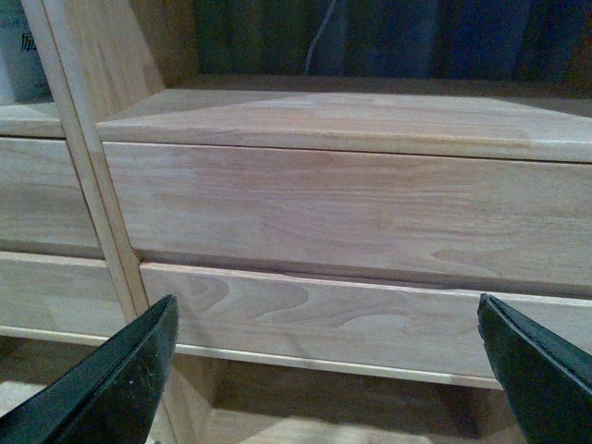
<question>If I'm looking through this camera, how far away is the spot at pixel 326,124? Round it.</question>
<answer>34 centimeters.</answer>
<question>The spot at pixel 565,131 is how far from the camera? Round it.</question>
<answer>33 centimeters.</answer>
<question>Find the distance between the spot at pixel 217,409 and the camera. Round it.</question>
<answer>79 centimeters.</answer>
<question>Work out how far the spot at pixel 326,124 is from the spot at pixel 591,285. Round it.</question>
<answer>32 centimeters.</answer>
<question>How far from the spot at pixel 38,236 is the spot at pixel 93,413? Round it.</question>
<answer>46 centimeters.</answer>
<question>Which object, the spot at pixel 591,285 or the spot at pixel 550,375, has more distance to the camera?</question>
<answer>The spot at pixel 591,285.</answer>
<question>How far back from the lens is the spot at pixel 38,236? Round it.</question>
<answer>44 centimeters.</answer>
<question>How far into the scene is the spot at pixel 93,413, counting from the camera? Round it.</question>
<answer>7 centimeters.</answer>
